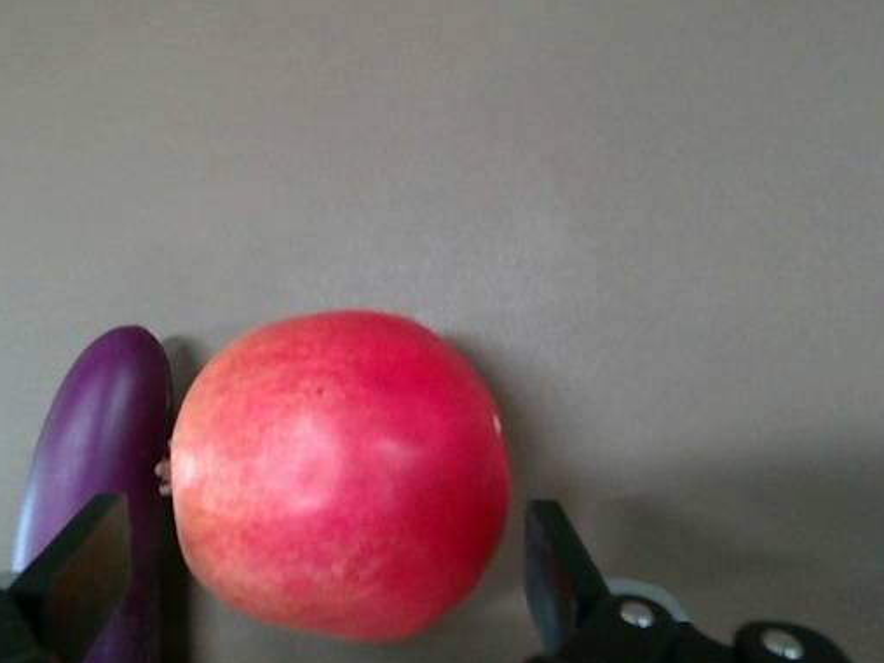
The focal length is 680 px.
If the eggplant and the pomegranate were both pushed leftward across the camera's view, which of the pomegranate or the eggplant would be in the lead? the eggplant
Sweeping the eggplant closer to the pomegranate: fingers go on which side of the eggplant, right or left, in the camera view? left
